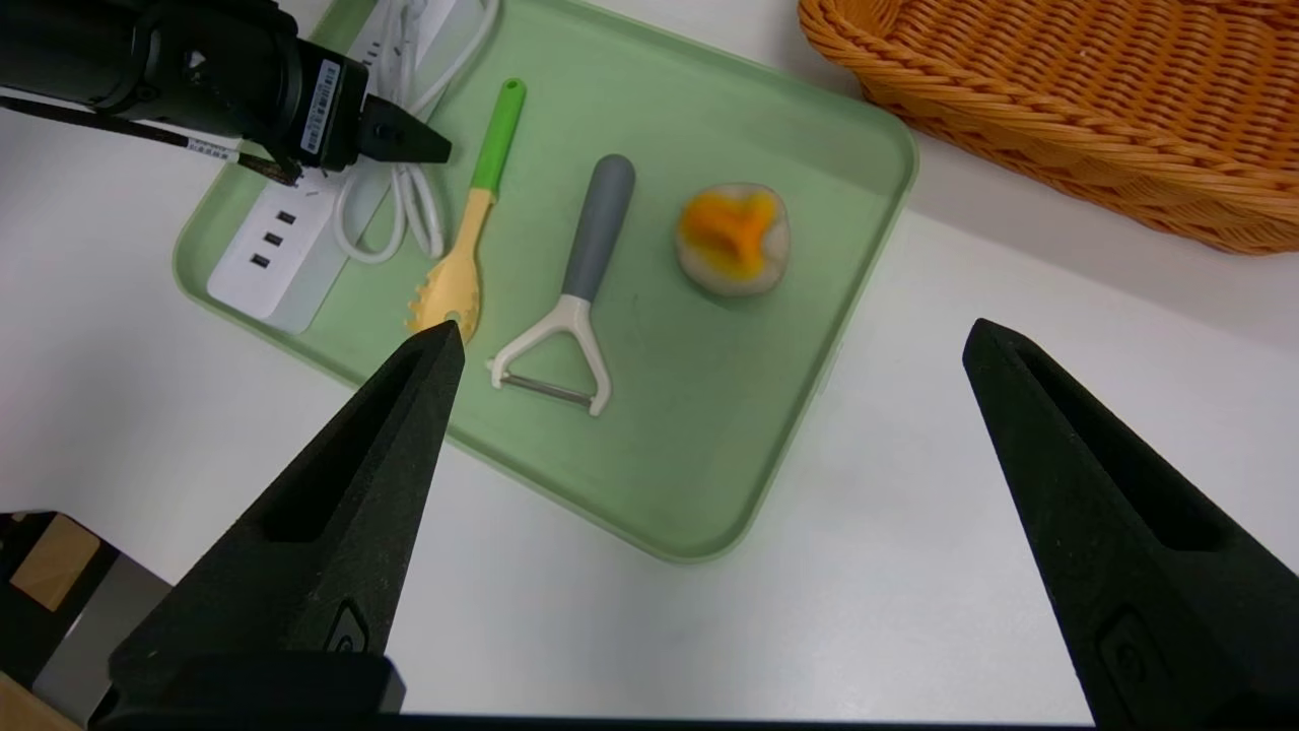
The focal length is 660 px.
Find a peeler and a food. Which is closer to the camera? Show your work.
Peeler: pixel (611, 189), depth ~ 35.9 cm
Food: pixel (733, 229), depth ~ 32.0 cm
Compare the depths: 32.0 < 35.9
Closer: food
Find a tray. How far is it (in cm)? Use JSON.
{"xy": [661, 468], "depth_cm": 34.1}
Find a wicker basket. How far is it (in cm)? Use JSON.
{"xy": [1124, 97], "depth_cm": 34.6}
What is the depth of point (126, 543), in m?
0.371
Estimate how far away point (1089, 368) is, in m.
0.328
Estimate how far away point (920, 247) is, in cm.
35.3
